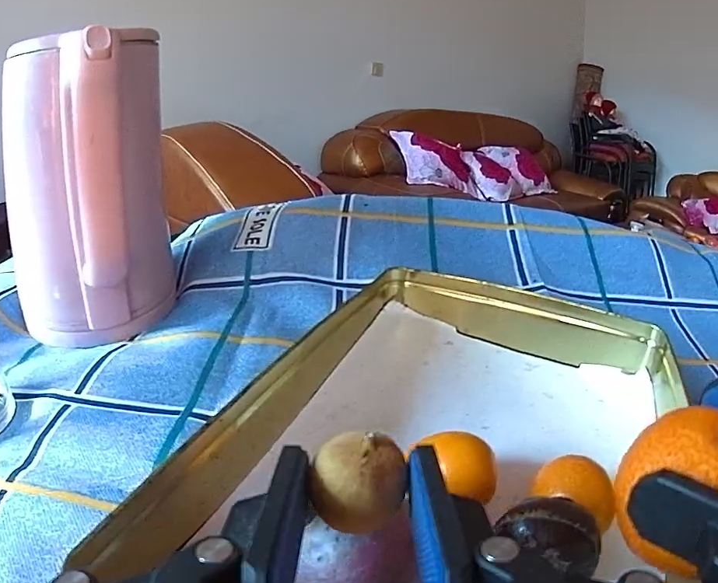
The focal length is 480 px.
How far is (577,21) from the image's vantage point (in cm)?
369.1

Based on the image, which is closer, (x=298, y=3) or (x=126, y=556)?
(x=126, y=556)

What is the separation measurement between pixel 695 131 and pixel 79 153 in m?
4.46

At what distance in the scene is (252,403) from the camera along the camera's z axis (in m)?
0.20

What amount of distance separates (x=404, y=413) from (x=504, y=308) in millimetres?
109

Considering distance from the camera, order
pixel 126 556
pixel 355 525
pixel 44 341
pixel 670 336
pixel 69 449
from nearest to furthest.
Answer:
1. pixel 355 525
2. pixel 126 556
3. pixel 69 449
4. pixel 44 341
5. pixel 670 336

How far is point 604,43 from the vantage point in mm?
3669

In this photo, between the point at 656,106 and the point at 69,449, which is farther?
the point at 656,106

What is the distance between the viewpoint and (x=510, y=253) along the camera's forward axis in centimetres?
40.7

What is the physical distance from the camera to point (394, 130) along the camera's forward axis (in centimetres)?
266.9

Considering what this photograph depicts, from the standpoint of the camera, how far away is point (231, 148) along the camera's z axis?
1.28 meters

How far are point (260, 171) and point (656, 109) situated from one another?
3.89 meters

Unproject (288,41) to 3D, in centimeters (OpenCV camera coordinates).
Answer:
(-38.2, -139.9, 236.7)

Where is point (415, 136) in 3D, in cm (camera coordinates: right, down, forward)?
(31.1, -86.3, 252.6)

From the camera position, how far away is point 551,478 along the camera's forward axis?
17.1 cm

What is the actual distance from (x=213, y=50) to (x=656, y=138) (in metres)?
3.64

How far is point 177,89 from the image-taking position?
83.57 inches

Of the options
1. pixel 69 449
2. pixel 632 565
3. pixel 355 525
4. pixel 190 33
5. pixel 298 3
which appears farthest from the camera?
pixel 298 3

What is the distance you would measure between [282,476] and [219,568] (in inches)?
1.28

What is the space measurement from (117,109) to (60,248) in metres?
0.11

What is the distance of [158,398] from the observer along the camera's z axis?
255 millimetres

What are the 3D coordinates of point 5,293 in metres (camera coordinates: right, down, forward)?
(-0.308, -0.007, 0.332)

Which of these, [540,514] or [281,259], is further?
[281,259]
